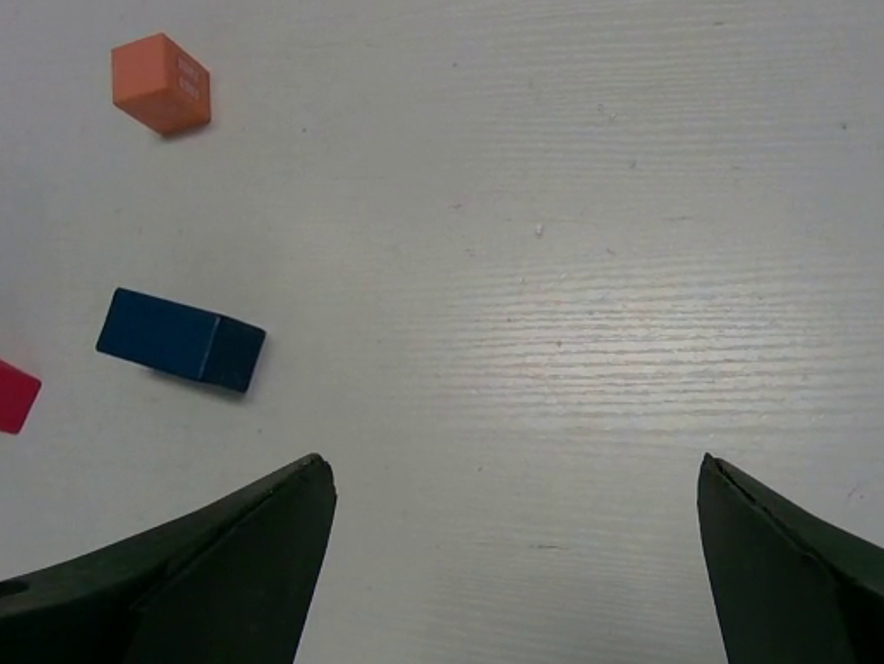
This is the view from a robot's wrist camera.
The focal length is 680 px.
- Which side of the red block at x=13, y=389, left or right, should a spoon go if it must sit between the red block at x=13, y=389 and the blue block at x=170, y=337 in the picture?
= right
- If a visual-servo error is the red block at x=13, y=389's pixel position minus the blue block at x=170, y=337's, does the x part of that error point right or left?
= left
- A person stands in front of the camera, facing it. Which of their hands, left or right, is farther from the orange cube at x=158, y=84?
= left
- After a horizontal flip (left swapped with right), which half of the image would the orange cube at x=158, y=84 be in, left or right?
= right
